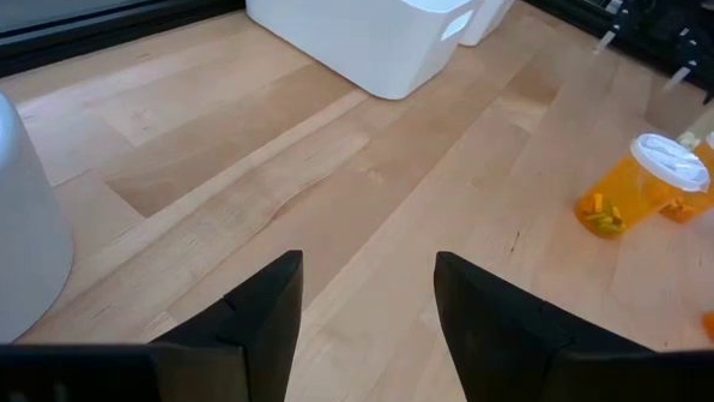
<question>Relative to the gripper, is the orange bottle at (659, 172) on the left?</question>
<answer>No</answer>
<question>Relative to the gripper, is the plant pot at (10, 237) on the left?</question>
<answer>Yes</answer>
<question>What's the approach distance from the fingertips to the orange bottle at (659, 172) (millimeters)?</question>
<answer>Approx. 132 mm.</answer>
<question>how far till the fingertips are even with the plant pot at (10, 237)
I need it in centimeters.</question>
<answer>1.9 cm from the fingertips.</answer>
